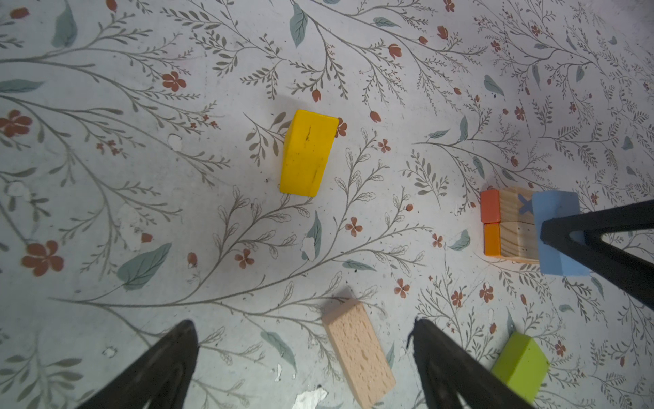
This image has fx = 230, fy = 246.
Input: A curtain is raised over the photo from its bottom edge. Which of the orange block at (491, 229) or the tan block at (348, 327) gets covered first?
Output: The tan block.
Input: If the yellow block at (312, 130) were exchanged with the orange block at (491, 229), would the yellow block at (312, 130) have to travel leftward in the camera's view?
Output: No.
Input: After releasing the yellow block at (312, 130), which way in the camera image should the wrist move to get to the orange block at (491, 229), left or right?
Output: Right.
